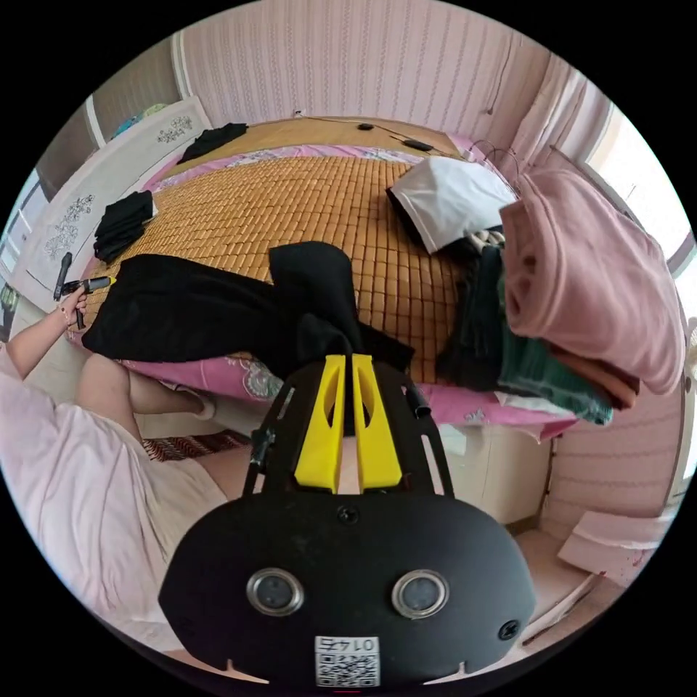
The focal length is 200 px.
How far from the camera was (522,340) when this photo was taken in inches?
7.96

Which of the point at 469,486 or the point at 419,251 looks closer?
the point at 419,251

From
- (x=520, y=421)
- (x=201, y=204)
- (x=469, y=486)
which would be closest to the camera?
(x=520, y=421)

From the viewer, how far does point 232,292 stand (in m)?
0.324

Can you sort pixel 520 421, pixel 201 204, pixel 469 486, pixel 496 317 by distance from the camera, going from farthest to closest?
pixel 469 486, pixel 201 204, pixel 520 421, pixel 496 317

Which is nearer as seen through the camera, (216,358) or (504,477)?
(216,358)

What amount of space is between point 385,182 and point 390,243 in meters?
0.305

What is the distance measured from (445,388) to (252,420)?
0.736 m

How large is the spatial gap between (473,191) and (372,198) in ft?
0.859

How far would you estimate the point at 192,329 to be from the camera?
316 mm

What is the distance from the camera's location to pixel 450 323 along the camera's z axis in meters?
0.340

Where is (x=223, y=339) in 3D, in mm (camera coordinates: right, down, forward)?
(-218, -27, 315)

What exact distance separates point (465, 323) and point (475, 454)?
76.4cm

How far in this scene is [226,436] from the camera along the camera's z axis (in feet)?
1.939

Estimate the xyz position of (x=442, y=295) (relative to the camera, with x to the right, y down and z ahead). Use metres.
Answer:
(0.180, -0.114, 0.357)

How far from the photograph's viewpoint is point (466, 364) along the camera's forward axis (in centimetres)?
27.8

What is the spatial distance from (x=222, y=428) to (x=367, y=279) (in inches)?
32.29

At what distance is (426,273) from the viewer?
37.2 centimetres

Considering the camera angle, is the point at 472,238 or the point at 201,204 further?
the point at 201,204

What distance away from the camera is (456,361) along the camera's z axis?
29.0 cm

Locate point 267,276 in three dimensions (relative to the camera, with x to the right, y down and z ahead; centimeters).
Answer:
(-15.7, -15.2, 36.0)

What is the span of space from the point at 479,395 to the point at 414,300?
0.203m

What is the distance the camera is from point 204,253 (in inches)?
15.49
